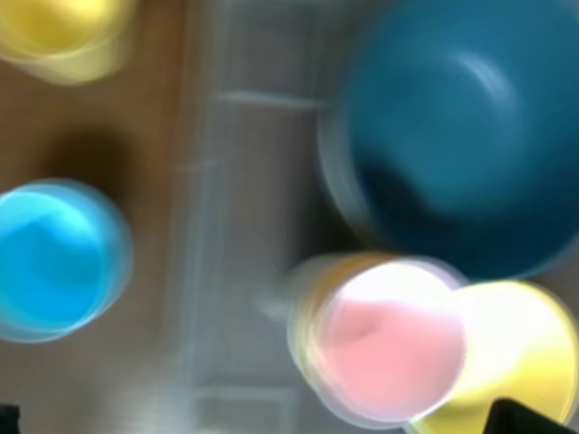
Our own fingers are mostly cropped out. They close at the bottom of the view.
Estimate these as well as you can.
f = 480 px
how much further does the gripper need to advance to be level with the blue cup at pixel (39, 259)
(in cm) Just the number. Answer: 21.2
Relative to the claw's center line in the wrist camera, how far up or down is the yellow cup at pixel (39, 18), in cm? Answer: 7.4 up
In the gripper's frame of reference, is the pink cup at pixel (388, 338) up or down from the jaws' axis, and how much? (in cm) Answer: 6.1 down
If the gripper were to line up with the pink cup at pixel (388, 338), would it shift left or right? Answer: right
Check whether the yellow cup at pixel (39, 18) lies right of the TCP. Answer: nope
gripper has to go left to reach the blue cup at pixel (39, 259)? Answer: yep
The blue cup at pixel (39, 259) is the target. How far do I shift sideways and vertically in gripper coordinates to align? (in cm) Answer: 13.4 left / 6.9 down
